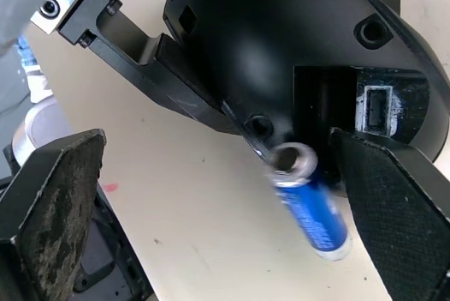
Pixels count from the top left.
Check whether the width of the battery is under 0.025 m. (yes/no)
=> yes
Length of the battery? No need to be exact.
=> approx. 0.04 m
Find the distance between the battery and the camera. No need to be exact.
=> approx. 0.10 m
